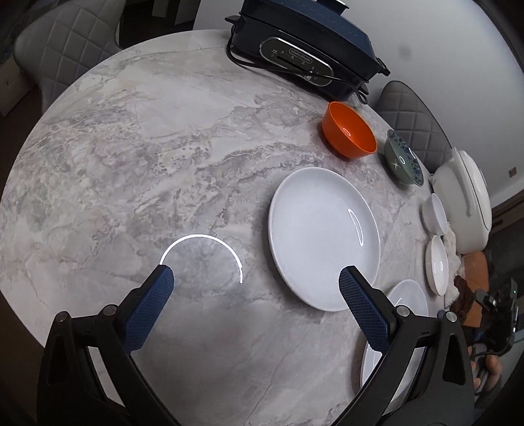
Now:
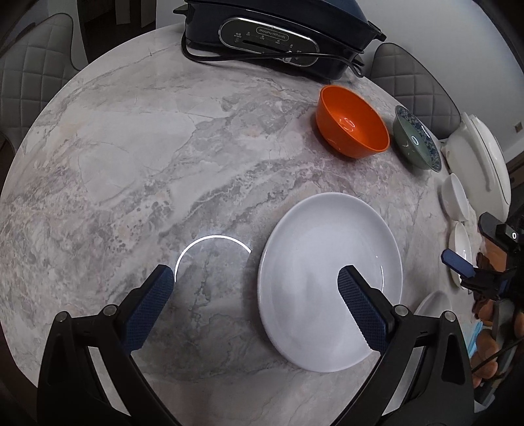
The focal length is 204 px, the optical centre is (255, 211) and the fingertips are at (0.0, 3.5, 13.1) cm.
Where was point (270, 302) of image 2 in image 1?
[277, 237]
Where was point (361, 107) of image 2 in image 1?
[359, 123]
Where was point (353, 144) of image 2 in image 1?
[348, 144]
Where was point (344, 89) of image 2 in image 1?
[348, 108]
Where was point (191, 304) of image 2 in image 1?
[211, 223]
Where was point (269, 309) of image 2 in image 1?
[276, 242]
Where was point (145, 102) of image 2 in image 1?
[196, 82]
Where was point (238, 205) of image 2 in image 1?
[259, 164]
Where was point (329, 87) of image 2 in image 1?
[336, 103]
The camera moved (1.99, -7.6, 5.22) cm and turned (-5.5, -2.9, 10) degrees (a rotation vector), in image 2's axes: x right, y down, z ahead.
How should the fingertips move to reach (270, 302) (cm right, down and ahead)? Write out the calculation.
In image 1: (277, 237)
Lens distortion: too large to triangulate
Estimated depth ≈ 15.7 cm
Right of the camera ≈ 1.3 cm
Down from the camera ≈ 7.6 cm
Offset = (right, down, depth) - fingertips = (1.3, 7.6, 15.7) - (0.0, 3.5, 13.1) = (1.3, 4.1, 2.6) cm
Between the fingers? no
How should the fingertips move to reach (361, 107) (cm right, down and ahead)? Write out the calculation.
In image 1: (359, 123)
Lens distortion: too large to triangulate
Estimated depth ≈ 24.2 cm
Right of the camera ≈ 15.5 cm
Down from the camera ≈ -15.2 cm
Offset = (right, down, depth) - fingertips = (15.5, -15.2, 24.2) - (0.0, 3.5, 13.1) = (15.5, -18.7, 11.1) cm
Between the fingers? no
